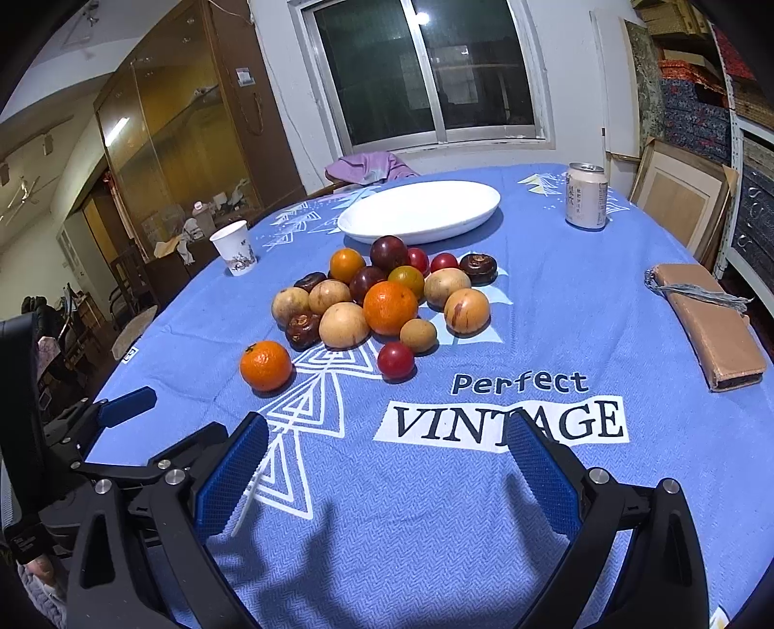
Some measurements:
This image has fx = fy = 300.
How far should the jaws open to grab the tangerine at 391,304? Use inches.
About 1.8 in

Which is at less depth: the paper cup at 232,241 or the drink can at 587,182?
The drink can

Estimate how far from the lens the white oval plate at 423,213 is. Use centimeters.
About 47.4 cm

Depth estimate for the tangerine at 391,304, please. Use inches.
About 9.7 in

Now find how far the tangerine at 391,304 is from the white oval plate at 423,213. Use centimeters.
About 29.4 cm

